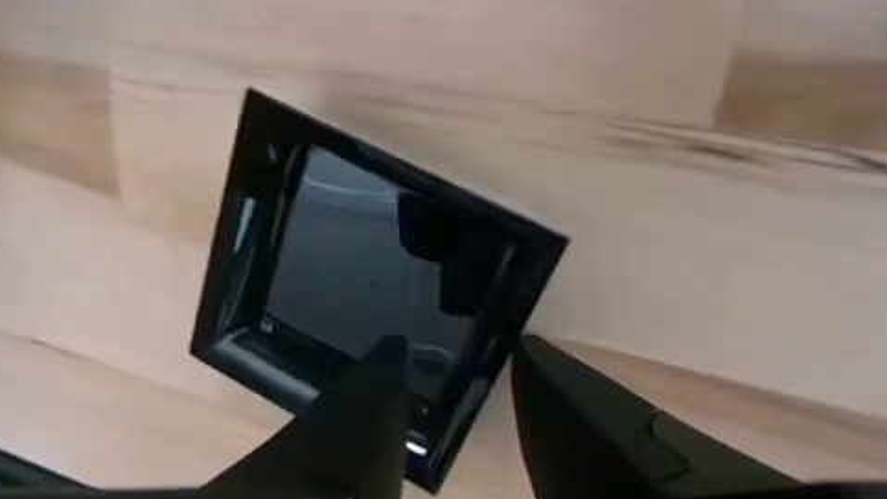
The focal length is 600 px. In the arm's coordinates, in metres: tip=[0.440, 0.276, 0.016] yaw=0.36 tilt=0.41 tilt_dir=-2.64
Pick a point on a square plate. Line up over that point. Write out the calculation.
Square plate: at (372, 306)
Where the gripper would land: (468, 354)
Offset right in the image ≈ -0.019 m
Offset up in the image ≈ 0.005 m
Image right, in the arm's axes = (cos(yaw), sin(yaw)) = (cos(0.36), sin(0.36)) = (0.936, 0.352)
Image up, in the arm's axes = (-sin(yaw), cos(yaw)) = (-0.352, 0.936)
Move = offset right · image right + offset up · image up = -0.019 · (0.936, 0.352) + 0.005 · (-0.352, 0.936) = (-0.020, -0.002) m
Goal = tip + move = (0.440, 0.276) + (-0.020, -0.002) = (0.420, 0.274) m
Distance to move = √((-0.020)² + (-0.002)²) = 0.02010 m
Lined up already (within 0.02 m)? 0.02010 ≥ 0.02, so no
